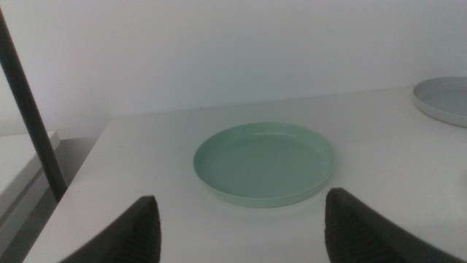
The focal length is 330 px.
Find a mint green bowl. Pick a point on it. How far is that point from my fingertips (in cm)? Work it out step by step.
Where the fingertips would meet: pixel (244, 217), depth ≈ 11.9 cm
Mint green bowl: pixel (263, 163), depth ≈ 46.2 cm
Forward = object depth - fingertip depth = 46.2 - 11.9 = 34.3 cm
Right of the fingertips ≈ 3.9 cm
Down from the fingertips ≈ 1.4 cm
Total distance = √(forward² + right² + down²) = √(34.3² + 3.9² + 1.4²) = 34.5 cm
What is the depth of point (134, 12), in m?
0.573
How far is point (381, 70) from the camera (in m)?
0.646
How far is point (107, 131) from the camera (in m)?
0.616
